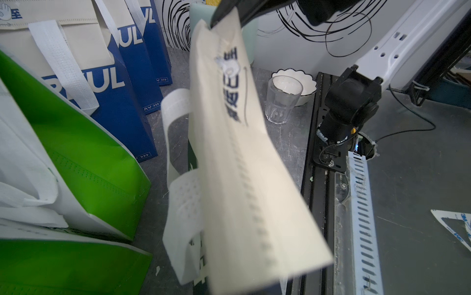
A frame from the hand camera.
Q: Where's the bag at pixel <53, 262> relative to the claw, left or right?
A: left
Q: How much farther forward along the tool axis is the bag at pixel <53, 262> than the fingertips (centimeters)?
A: roughly 1.4 centimeters
